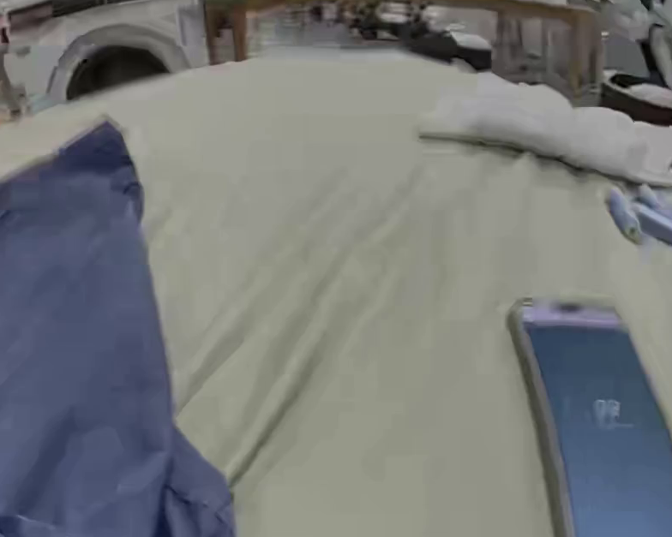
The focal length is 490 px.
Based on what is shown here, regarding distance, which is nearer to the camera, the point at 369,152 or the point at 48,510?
the point at 48,510

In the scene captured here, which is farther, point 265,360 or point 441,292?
point 441,292

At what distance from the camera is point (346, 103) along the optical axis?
2.243 ft

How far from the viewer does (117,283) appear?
27.8 centimetres

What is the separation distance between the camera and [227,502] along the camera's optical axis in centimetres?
17.1

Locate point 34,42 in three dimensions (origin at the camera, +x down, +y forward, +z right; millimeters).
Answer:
(-752, 1217, -830)

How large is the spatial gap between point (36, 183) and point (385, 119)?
1.357 ft

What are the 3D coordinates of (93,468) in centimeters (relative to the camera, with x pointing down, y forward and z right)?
(8.4, 17.5, -10.0)

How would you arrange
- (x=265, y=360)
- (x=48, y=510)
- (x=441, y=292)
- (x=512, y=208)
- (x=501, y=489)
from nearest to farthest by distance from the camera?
(x=48, y=510), (x=501, y=489), (x=265, y=360), (x=441, y=292), (x=512, y=208)

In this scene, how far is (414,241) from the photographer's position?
353 mm

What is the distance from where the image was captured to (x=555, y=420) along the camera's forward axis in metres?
0.223

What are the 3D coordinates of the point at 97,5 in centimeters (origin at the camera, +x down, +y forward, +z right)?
(-84.0, 125.0, -62.7)

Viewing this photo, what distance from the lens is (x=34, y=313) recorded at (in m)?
0.262

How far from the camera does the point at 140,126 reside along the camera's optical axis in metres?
0.643

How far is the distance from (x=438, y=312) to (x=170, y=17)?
4.728ft

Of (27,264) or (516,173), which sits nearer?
(27,264)

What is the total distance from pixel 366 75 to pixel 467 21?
403.7 centimetres

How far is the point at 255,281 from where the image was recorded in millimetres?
309

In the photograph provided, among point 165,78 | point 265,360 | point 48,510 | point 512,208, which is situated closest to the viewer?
point 48,510

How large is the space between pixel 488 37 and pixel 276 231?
4715 millimetres

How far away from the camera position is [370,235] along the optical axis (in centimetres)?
35.8

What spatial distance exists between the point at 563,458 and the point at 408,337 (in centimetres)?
10.4

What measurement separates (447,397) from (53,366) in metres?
0.206
